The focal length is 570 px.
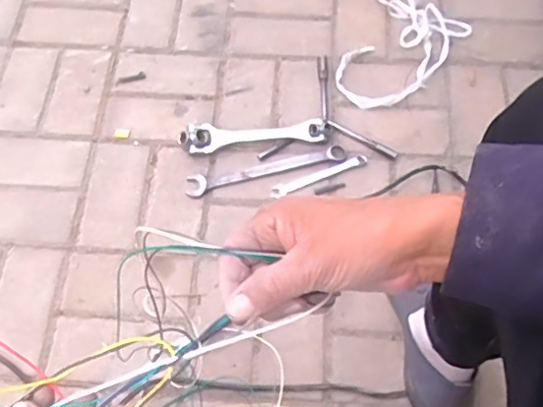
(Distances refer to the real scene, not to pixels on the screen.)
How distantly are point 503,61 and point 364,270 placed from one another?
2.878 feet

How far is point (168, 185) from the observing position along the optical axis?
3.069ft

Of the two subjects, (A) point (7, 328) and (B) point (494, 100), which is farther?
(B) point (494, 100)

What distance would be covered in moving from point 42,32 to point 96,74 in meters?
0.154

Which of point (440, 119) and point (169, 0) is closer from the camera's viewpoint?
point (440, 119)

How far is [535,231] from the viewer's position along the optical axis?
31.2cm

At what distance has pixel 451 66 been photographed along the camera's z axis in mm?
1039

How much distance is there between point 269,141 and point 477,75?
0.404m

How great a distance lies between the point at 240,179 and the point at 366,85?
0.955 feet

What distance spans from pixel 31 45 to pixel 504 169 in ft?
3.225

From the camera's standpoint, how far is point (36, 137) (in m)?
0.971

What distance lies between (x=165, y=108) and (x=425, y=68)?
1.531 feet

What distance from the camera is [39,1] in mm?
1105

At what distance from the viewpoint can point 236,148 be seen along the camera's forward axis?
952mm

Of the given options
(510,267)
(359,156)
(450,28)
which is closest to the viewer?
(510,267)

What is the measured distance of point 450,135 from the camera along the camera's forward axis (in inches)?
38.80

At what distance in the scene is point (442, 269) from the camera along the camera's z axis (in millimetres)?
343

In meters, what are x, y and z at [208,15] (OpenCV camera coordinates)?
(-0.122, -0.363, 1.101)

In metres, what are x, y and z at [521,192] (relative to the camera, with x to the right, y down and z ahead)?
(0.137, -0.006, 0.318)

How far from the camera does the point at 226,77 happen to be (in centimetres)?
103.7

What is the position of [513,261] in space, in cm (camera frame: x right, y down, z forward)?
(13.5, 3.3, 32.3)

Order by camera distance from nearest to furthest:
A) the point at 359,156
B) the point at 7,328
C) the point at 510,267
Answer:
the point at 510,267 < the point at 7,328 < the point at 359,156

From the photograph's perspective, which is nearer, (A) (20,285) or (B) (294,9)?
(A) (20,285)
